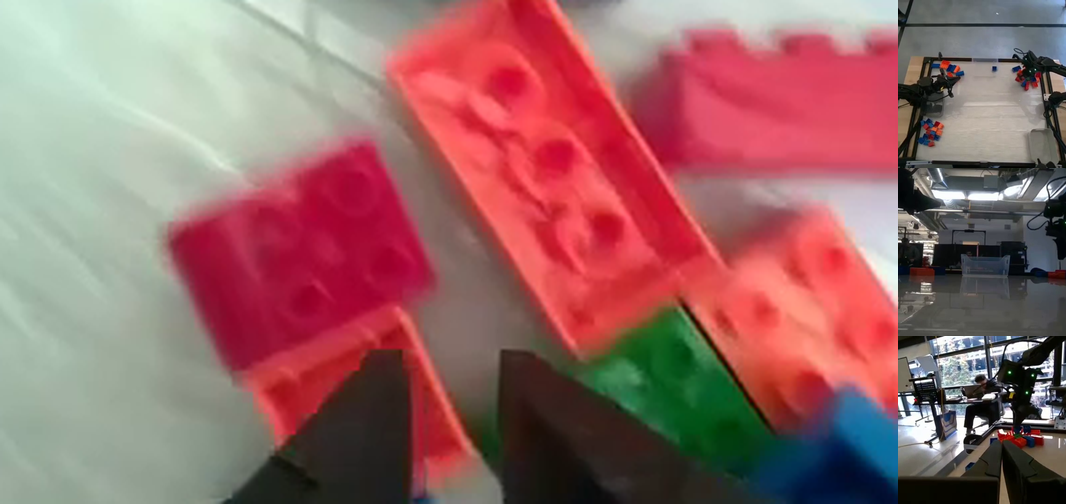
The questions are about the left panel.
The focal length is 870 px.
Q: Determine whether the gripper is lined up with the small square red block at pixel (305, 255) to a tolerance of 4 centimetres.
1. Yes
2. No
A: 1
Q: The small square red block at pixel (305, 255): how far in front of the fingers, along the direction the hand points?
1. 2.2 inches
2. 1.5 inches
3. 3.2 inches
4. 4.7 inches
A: 1
